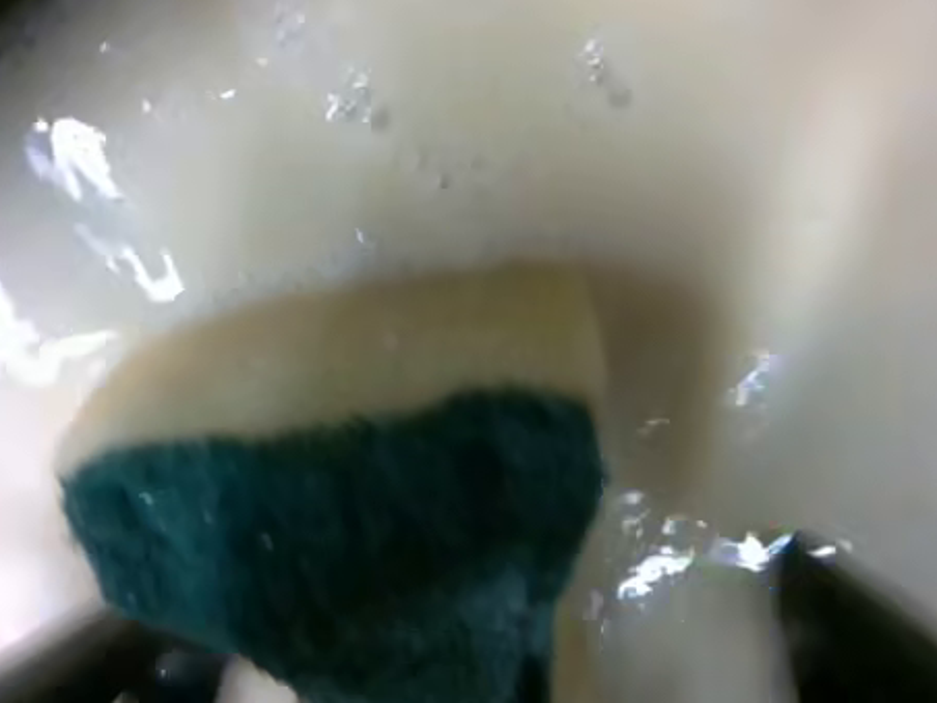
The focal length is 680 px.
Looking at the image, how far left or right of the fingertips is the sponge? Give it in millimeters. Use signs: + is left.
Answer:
+19
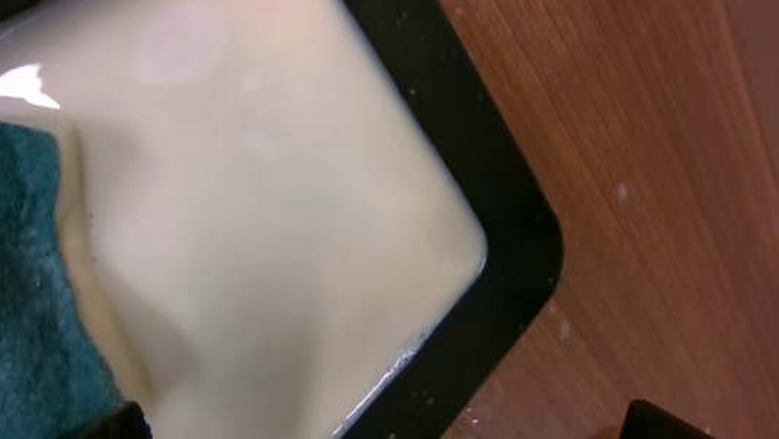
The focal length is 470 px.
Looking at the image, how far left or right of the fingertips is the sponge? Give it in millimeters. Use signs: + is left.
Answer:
+99
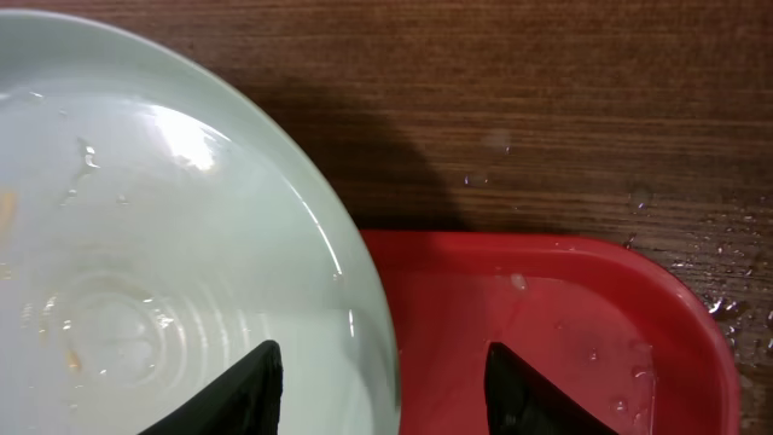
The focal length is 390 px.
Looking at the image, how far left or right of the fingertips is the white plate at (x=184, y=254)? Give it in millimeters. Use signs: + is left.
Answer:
+66
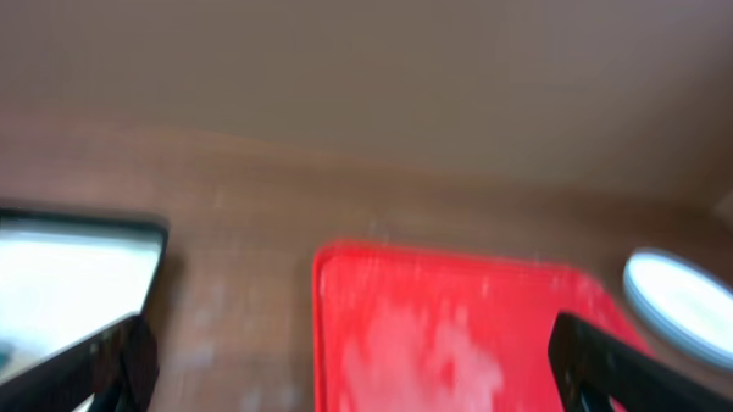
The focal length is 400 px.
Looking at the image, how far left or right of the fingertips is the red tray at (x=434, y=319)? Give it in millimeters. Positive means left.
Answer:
-90
